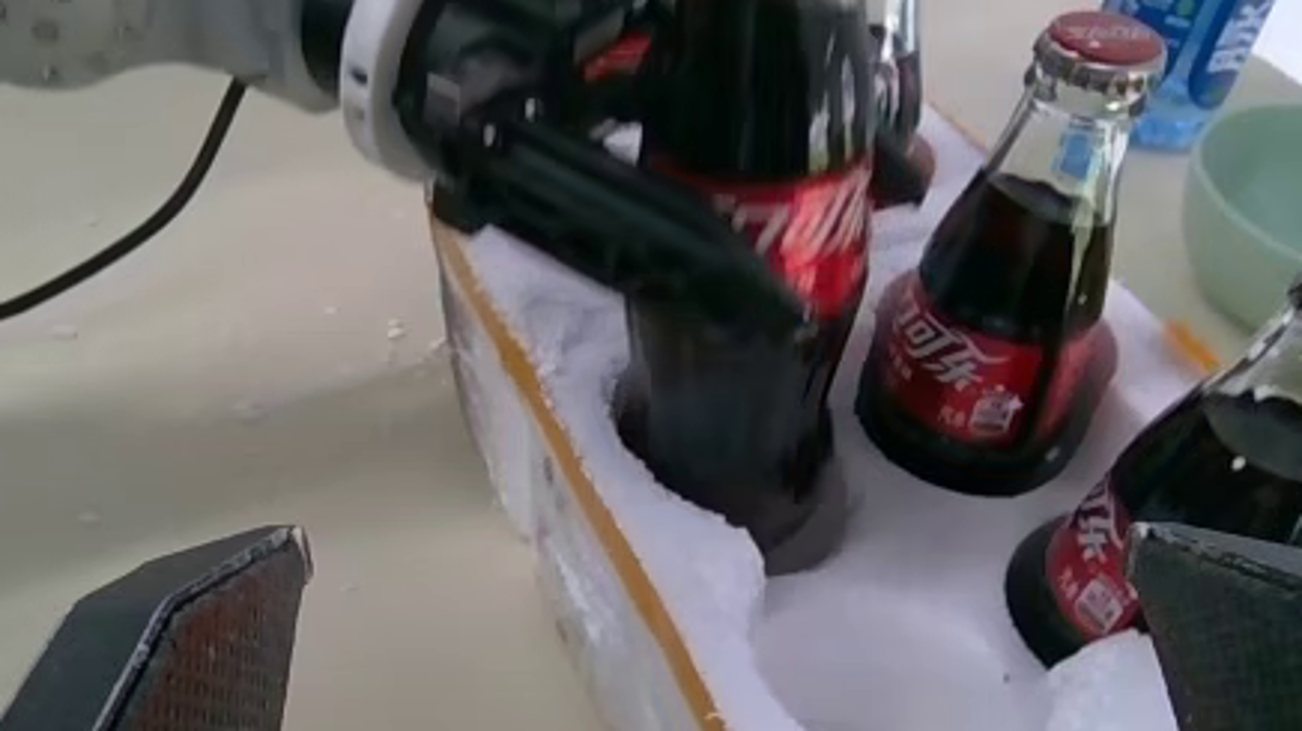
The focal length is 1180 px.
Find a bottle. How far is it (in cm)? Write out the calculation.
Pixel: (989, 362)
Opposite edges: (929, 478), (1143, 28)
Apparent span = sqrt((1143 - 929)^2 + (478 - 28)^2) = 498 px
True span: about 12.3 cm
Depth = focal length * true span / apparent span = 1180 * 12.3 / 498 = 29.1 cm
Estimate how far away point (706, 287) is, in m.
0.237
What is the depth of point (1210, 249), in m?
0.467
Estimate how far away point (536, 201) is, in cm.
23.7
